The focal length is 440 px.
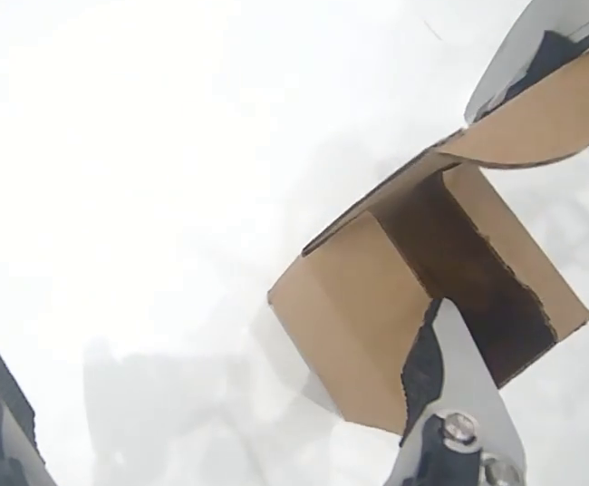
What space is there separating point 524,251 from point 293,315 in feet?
0.333

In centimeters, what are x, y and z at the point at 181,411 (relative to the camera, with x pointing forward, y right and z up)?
(20.4, -5.5, -8.3)

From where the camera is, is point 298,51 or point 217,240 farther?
point 298,51

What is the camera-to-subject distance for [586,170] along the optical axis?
33.8 centimetres

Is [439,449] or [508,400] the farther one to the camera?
[508,400]

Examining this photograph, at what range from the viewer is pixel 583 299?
0.977 feet

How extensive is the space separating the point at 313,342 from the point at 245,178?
105 mm

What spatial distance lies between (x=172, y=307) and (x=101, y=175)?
86 millimetres

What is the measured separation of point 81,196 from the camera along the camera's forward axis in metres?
0.226

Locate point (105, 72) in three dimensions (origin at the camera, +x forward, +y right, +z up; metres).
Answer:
(0.257, -0.114, 0.105)

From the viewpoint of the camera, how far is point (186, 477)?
0.636 ft

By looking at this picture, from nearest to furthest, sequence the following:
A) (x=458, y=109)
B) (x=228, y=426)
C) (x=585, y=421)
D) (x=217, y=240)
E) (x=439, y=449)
1. (x=439, y=449)
2. (x=228, y=426)
3. (x=217, y=240)
4. (x=585, y=421)
5. (x=458, y=109)

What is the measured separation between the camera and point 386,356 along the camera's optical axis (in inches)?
6.87

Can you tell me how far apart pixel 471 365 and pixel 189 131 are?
21.2cm

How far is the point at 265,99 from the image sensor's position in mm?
282

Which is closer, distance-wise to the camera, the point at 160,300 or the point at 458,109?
the point at 160,300

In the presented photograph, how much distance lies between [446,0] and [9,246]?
0.353 m

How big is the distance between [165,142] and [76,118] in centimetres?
5.4

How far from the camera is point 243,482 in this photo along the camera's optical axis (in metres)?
0.201

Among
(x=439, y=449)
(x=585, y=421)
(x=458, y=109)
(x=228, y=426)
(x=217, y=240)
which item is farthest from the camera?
(x=458, y=109)

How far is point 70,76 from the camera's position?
0.819 feet

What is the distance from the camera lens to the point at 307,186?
0.883ft

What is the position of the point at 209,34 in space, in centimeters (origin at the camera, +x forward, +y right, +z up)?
(28.9, -5.5, 13.6)
